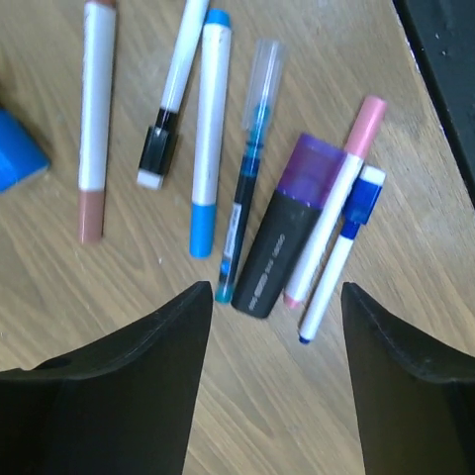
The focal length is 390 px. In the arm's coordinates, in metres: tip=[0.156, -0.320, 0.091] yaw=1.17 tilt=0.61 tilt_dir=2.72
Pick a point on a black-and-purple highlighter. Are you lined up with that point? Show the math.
Black-and-purple highlighter: pixel (282, 237)
Spot straight below the gripper: (279, 247)
Error right in the image ≈ 0.001 m
Error up in the image ≈ 0.005 m
Image right, in the arm's axes = (cos(yaw), sin(yaw)) = (cos(1.17), sin(1.17)) = (0.390, 0.921)
Image up, in the arm's axes = (-sin(yaw), cos(yaw)) = (-0.921, 0.390)
Move = error right × image right + error up × image up = 0.001 × (0.390, 0.921) + 0.005 × (-0.921, 0.390) = (-0.004, 0.003) m
New position = tip + move = (0.156, -0.320) + (-0.004, 0.003) = (0.152, -0.317) m
Length of the move = √((-0.004)² + 0.003²) = 0.005 m
Lined up (within 0.02 m)? 0.005 < 0.02, so yes
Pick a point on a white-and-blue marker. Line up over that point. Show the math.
White-and-blue marker: pixel (341, 253)
Spot straight below the gripper: (279, 247)
Error right in the image ≈ 0.034 m
Error up in the image ≈ -0.006 m
Image right, in the arm's axes = (cos(yaw), sin(yaw)) = (cos(1.17), sin(1.17)) = (0.390, 0.921)
Image up, in the arm's axes = (-sin(yaw), cos(yaw)) = (-0.921, 0.390)
Move = error right × image right + error up × image up = 0.034 × (0.390, 0.921) + (-0.006) × (-0.921, 0.390) = (0.019, 0.029) m
New position = tip + move = (0.156, -0.320) + (0.019, 0.029) = (0.175, -0.291) m
Length of the move = √(0.019² + 0.029²) = 0.035 m
Already lined up (within 0.02 m)? 0.035 ≥ 0.02, so no
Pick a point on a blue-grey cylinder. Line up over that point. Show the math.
Blue-grey cylinder: pixel (4, 149)
Spot straight below the gripper: (279, 247)
Error right in the image ≈ -0.128 m
Error up in the image ≈ 0.052 m
Image right, in the arm's axes = (cos(yaw), sin(yaw)) = (cos(1.17), sin(1.17)) = (0.390, 0.921)
Image up, in the arm's axes = (-sin(yaw), cos(yaw)) = (-0.921, 0.390)
Move = error right × image right + error up × image up = -0.128 × (0.390, 0.921) + 0.052 × (-0.921, 0.390) = (-0.098, -0.098) m
New position = tip + move = (0.156, -0.320) + (-0.098, -0.098) = (0.058, -0.418) m
Length of the move = √((-0.098)² + (-0.098)²) = 0.139 m
Already lined up (within 0.02 m)? 0.139 ≥ 0.02, so no
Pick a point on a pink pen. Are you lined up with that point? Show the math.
Pink pen: pixel (334, 213)
Spot straight below the gripper: (279, 247)
Error right in the image ≈ 0.030 m
Error up in the image ≈ 0.017 m
Image right, in the arm's axes = (cos(yaw), sin(yaw)) = (cos(1.17), sin(1.17)) = (0.390, 0.921)
Image up, in the arm's axes = (-sin(yaw), cos(yaw)) = (-0.921, 0.390)
Move = error right × image right + error up × image up = 0.030 × (0.390, 0.921) + 0.017 × (-0.921, 0.390) = (-0.004, 0.034) m
New position = tip + move = (0.156, -0.320) + (-0.004, 0.034) = (0.152, -0.286) m
Length of the move = √((-0.004)² + 0.034²) = 0.034 m
Lined up (within 0.02 m)? 0.034 ≥ 0.02, so no
